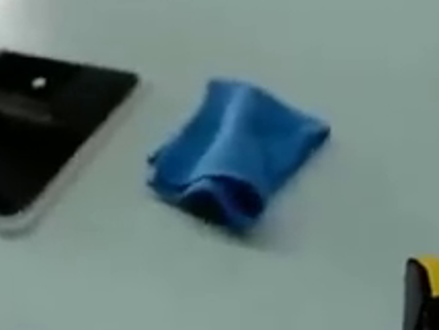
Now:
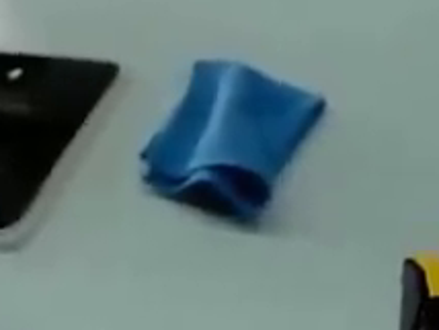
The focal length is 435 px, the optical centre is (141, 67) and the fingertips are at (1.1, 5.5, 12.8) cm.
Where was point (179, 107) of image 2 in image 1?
[190, 120]
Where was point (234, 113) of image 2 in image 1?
[241, 131]
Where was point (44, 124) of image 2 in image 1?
[60, 130]
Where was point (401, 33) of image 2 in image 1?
[412, 70]
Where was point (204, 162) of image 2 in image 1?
[207, 173]
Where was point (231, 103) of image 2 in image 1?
[239, 121]
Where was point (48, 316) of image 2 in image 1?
[45, 302]
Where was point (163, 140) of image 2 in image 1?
[171, 149]
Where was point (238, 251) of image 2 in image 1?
[236, 262]
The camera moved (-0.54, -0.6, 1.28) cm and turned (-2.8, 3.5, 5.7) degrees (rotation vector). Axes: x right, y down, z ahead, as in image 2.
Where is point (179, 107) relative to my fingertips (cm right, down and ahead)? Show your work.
Match in image 1: (190, 120)
Lens distortion: too large to triangulate
Depth ≈ 27.1 cm
Right of the camera = (x − centre x) × depth / focal length = (179 − 141) × 27.1 / 435 = 2.4 cm
Down from the camera = (y − centre y) × depth / focal length = (107 − 67) × 27.1 / 435 = 2.5 cm
Offset = (right, down, depth) − fingertips = (2.4, 2.5, 27.1) − (1.1, 5.5, 12.8) = (1.3, -3.0, 14.3) cm
Would closing now pinch that exact spot? no
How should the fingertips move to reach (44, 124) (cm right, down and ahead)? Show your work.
Match in image 1: (60, 130)
Lens distortion: too large to triangulate
Depth ≈ 29.2 cm
Right of the camera ≈ -6.7 cm
Down from the camera ≈ 3.9 cm
Offset = (right, down, depth) − fingertips = (-6.7, 3.9, 29.2) − (1.1, 5.5, 12.8) = (-7.8, -1.6, 16.4) cm
Would closing now pinch that exact spot? no
